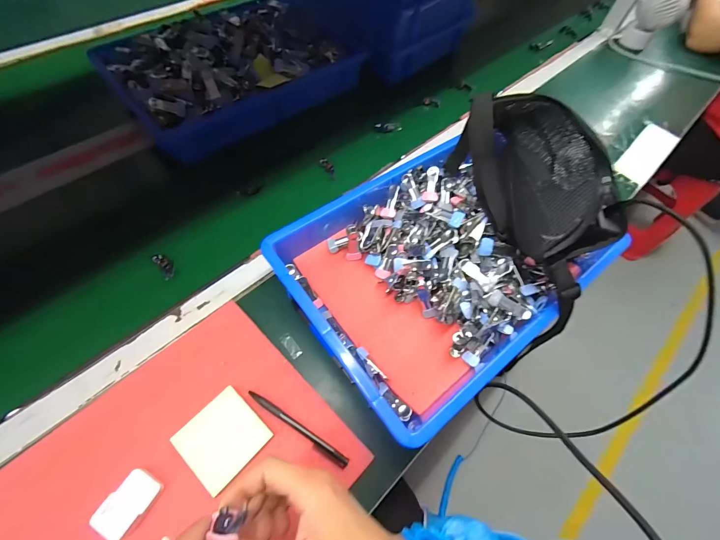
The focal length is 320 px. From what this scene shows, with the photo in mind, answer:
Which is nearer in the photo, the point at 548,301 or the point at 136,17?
the point at 548,301

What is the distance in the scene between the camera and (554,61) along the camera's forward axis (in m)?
0.805

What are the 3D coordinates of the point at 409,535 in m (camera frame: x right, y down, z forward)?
(0.039, 0.209, 0.256)

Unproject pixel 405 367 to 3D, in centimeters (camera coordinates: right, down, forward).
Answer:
(5.8, 12.3, 41.3)

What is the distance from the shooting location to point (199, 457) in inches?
13.26

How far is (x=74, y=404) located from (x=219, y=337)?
0.164 metres

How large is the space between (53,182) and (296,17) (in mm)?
553

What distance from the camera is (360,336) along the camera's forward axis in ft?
1.417

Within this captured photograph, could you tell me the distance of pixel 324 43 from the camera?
25.31 inches

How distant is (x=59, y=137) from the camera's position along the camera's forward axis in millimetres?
1277

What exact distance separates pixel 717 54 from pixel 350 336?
1211 mm

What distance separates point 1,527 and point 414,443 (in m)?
0.386

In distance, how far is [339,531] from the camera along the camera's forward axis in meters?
0.222

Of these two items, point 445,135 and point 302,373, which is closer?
point 302,373

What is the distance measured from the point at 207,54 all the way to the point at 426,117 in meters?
0.411

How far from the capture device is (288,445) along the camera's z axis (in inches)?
14.12

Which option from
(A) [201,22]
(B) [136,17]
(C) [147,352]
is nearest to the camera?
(C) [147,352]

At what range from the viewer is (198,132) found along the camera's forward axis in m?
0.537

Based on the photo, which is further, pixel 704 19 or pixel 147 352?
pixel 704 19

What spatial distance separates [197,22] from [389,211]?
0.483 metres

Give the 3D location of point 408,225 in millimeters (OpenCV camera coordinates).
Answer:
(71, -64, 472)

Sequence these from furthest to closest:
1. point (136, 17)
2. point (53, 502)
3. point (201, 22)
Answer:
point (136, 17) > point (201, 22) > point (53, 502)

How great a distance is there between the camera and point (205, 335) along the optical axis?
0.418m
